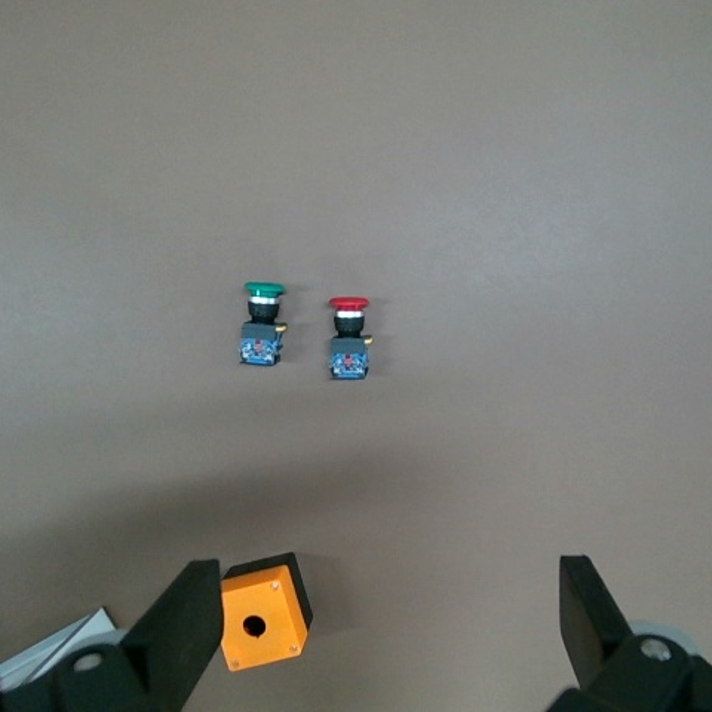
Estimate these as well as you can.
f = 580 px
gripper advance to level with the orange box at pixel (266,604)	35.2 centimetres
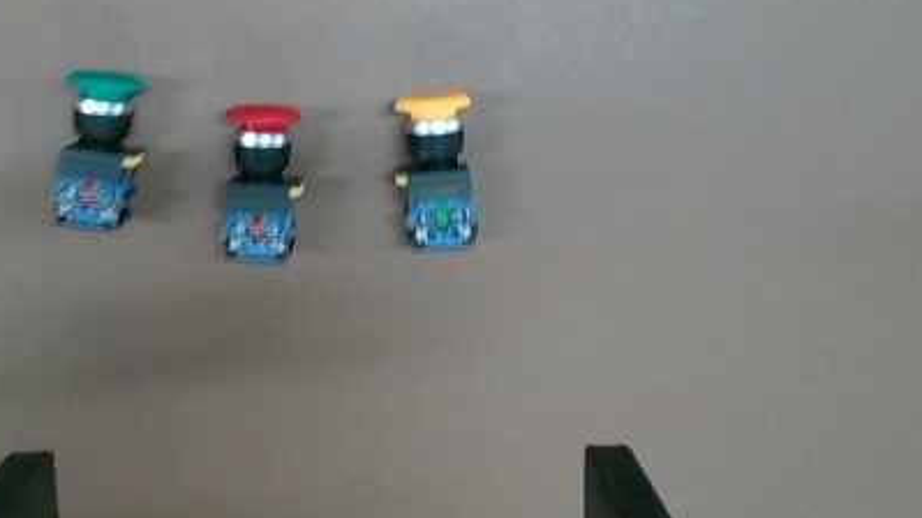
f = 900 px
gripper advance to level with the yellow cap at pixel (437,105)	28.7 centimetres
